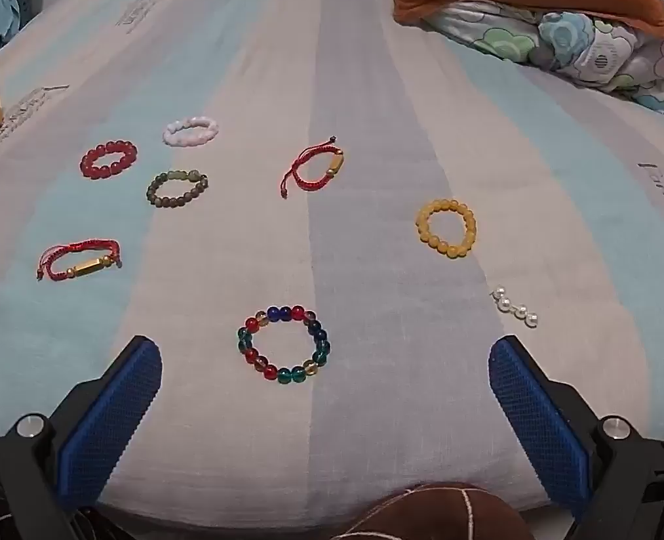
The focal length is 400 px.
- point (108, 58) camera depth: 68.6 cm
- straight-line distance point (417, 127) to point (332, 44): 37.4 cm
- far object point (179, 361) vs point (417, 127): point (417, 127)
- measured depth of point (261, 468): 23.4 cm
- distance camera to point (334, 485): 23.3 cm
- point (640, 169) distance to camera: 46.3 cm
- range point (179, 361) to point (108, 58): 75.8 cm
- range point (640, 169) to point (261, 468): 61.6 cm
